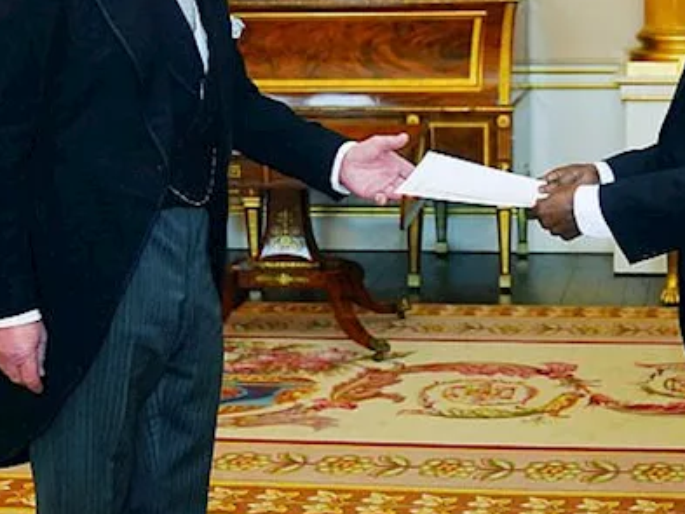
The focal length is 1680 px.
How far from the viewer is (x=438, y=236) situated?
746 cm

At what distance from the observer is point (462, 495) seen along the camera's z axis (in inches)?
164

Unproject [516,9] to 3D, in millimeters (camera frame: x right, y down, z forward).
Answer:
(758, -1077, 7226)

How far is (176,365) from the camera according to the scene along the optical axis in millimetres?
2823

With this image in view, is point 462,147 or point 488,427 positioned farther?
point 462,147

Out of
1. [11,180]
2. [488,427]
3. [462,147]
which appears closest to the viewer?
[11,180]

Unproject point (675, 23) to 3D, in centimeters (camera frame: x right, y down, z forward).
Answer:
(138, -97, 684)

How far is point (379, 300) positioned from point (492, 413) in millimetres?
1251

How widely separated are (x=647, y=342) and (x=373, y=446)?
4.76 feet

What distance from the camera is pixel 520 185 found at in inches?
111

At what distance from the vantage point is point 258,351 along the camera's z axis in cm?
571

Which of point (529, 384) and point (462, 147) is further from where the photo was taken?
point (462, 147)

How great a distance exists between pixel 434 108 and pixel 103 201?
12.8ft

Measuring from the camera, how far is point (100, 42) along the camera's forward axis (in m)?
2.56

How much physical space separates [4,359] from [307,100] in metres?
3.96

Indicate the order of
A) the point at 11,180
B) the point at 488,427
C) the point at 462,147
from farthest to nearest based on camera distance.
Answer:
the point at 462,147
the point at 488,427
the point at 11,180

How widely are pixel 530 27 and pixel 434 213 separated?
0.94 m

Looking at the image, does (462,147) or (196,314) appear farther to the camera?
(462,147)

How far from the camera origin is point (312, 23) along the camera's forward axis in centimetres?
688

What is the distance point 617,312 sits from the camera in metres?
6.15

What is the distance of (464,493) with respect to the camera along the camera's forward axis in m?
4.17

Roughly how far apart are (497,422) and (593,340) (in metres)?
1.05

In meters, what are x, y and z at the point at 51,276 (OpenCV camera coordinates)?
(-0.44, 0.03, 2.64)
